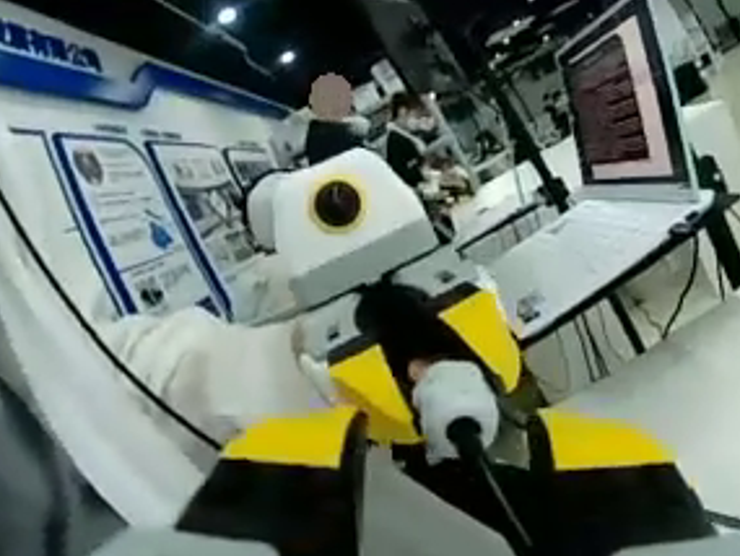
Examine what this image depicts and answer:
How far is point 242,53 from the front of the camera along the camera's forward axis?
4104mm

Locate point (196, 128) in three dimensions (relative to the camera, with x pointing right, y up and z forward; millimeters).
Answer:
(-1139, 907, 3294)

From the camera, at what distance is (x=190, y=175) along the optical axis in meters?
2.963

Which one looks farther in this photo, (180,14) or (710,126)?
(180,14)

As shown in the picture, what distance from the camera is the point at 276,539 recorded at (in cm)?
7.4

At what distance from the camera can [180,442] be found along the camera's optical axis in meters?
0.317

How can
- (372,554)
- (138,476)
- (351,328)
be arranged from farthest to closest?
(372,554), (138,476), (351,328)

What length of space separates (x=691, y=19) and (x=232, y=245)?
475.0cm

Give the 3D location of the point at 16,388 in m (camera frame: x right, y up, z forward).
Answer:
(-0.199, -0.071, 0.257)

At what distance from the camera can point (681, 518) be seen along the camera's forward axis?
0.064 metres

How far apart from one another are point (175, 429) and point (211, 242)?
264.7 cm

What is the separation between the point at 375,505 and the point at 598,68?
2.002 feet

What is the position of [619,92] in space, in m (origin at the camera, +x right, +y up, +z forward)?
(0.317, 0.231, 0.614)

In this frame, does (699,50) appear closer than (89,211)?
No

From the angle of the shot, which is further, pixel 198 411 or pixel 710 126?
pixel 710 126

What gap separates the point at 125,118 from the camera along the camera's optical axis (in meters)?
2.618

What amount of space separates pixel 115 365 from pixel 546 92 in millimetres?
4771

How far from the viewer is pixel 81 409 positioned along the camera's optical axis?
10.83 inches

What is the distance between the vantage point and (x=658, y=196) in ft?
1.918

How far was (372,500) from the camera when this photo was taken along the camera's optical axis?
1.172 ft

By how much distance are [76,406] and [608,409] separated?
51.4 centimetres

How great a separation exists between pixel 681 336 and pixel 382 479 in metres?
0.423

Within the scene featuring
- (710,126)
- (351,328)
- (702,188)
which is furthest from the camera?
(710,126)
